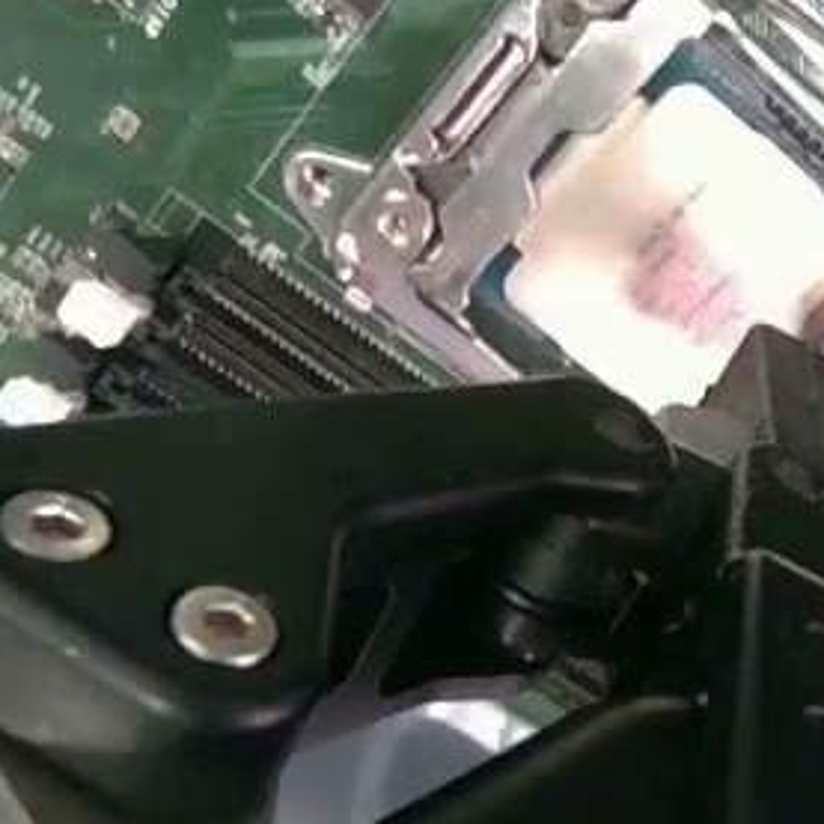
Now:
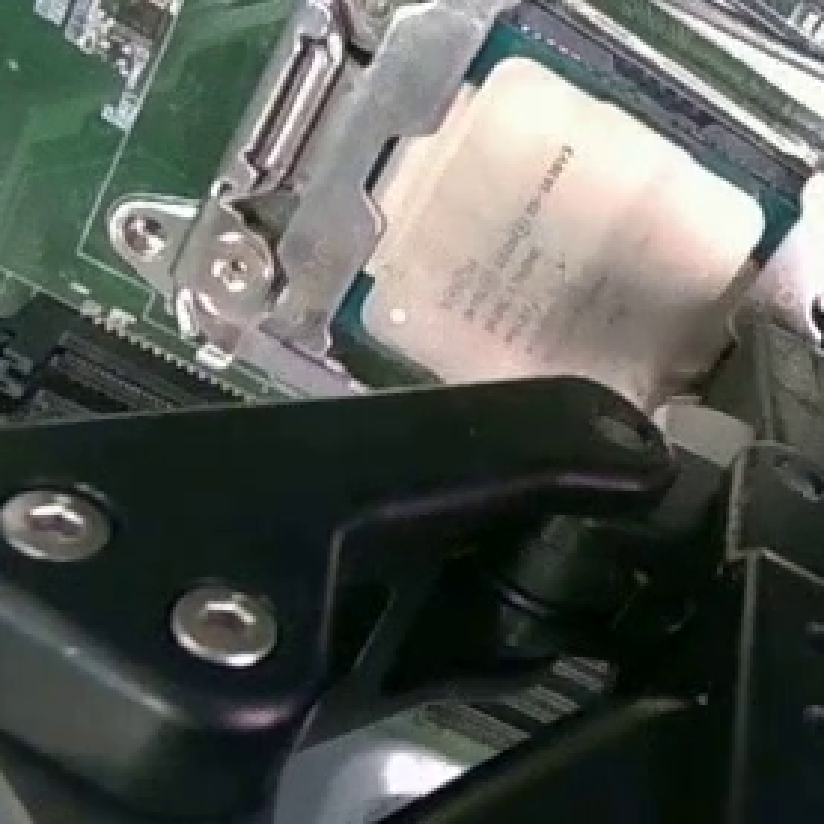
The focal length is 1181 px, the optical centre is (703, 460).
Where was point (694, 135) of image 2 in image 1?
[820, 171]
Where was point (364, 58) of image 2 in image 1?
[553, 60]
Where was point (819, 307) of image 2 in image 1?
out of view
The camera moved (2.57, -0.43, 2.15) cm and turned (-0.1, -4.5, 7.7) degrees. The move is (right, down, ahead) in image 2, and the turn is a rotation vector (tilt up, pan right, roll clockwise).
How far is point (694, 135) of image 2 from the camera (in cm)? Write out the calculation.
Same point in image 1: (820, 171)
Lens distortion: small
Corrected for the turn = (820, 171) rotated by (0.1, 4.5, -7.7) degrees = (874, 147)
Parallax in x = 874 - 694 = 180 px
Pixels from centre = 874 - 703 = 171 px
Depth = (focal length × move right - pixels from centre × move ahead) / parallax = (1181 × 2.57 - 171 × 2.15) / 180 = (3035.17 - 367.65) / 180 = 2667.52 / 180 = 14.8 cm
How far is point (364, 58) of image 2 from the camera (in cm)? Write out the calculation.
Same point in image 1: (553, 60)
Lens distortion: small
Corrected for the turn = (553, 60) rotated by (0.1, 4.5, -7.7) degrees = (594, 78)
Parallax in x = 594 - 364 = 230 px
Pixels from centre = 594 - 703 = -109 px
Depth = (focal length × move right - pixels from centre × move ahead) / parallax = (1181 × 2.57 - (-109) × 2.15) / 230 = (3035.17 - (-234.35)) / 230 = 3269.52 / 230 = 14.2 cm
